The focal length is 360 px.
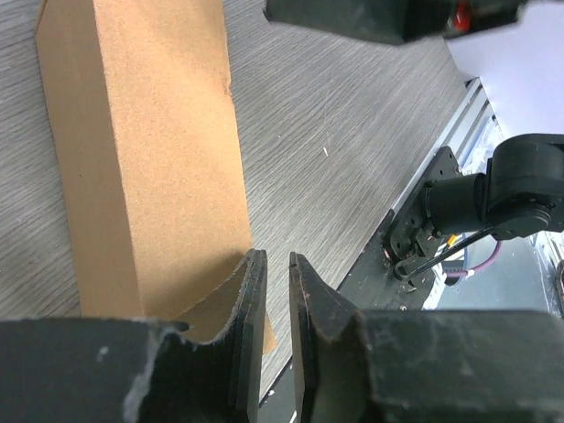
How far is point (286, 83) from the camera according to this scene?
1.017 ft

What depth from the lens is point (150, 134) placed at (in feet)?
0.429

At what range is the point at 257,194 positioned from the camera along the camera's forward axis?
27.4 cm

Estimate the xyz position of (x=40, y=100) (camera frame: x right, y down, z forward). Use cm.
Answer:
(-12.9, -6.0, 19.2)

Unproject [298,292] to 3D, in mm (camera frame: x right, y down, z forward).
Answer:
(4, 22, 100)

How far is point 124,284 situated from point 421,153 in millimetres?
396

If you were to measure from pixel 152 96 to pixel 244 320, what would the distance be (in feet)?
0.307

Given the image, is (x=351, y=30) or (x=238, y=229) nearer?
(x=238, y=229)

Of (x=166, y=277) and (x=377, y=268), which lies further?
(x=377, y=268)

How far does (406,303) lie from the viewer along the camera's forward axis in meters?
0.371

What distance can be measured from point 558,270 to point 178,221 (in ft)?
2.674

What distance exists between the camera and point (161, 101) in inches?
5.30

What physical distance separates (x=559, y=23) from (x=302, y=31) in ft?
1.324

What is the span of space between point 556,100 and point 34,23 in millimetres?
665

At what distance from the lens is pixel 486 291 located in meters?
0.498

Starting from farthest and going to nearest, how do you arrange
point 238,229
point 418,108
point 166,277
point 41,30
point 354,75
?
point 418,108, point 354,75, point 41,30, point 238,229, point 166,277

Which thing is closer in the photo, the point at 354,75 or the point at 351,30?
the point at 351,30

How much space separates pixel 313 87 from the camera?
1.089ft

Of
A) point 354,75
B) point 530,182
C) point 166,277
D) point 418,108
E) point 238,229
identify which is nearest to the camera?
point 166,277

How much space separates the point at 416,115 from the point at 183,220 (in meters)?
0.390

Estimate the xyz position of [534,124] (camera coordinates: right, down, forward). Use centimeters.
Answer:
(42.1, -14.5, 59.4)

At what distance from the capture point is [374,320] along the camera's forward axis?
0.113ft

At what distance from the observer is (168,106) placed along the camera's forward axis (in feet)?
0.446
